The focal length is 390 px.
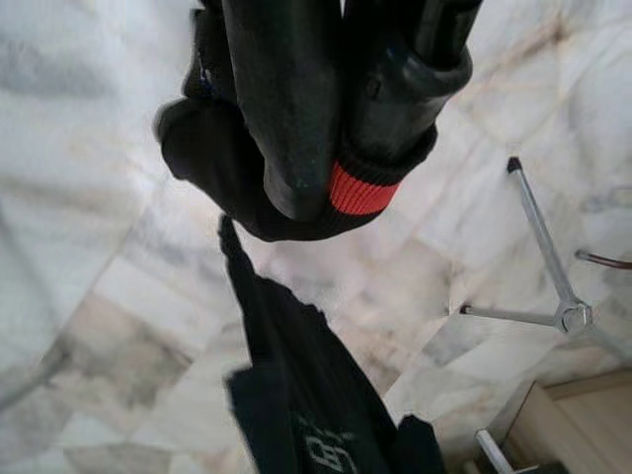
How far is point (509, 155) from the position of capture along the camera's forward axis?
0.926 metres

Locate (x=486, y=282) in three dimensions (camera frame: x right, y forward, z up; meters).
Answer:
(0.481, 1.132, -0.117)

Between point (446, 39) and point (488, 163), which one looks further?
point (488, 163)

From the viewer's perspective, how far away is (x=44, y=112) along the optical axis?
656 millimetres

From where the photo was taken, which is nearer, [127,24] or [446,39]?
[446,39]

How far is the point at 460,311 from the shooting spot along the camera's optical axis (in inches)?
46.05

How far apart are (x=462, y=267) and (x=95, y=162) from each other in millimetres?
897

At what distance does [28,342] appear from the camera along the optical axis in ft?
2.862

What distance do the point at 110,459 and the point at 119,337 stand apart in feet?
1.613

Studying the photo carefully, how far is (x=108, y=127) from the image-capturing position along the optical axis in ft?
2.255

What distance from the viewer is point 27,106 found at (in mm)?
647

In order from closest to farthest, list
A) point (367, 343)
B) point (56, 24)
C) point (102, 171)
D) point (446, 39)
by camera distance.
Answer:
point (446, 39) < point (56, 24) < point (102, 171) < point (367, 343)

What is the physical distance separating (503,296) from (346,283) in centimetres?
51.7

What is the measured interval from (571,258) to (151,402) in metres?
1.260

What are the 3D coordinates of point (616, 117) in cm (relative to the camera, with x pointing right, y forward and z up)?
(71.4, 94.9, 29.8)

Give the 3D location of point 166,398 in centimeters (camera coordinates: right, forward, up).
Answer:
(-41.0, 107.0, -42.5)

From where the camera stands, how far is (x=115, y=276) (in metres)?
0.838

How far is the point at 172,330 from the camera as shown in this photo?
3.114 feet

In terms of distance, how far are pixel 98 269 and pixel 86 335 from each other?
0.620ft

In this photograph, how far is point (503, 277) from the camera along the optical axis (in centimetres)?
114.0

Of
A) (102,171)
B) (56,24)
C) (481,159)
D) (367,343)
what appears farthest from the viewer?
(367,343)

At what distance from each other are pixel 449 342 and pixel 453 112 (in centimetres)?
72.2

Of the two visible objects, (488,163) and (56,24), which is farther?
(488,163)
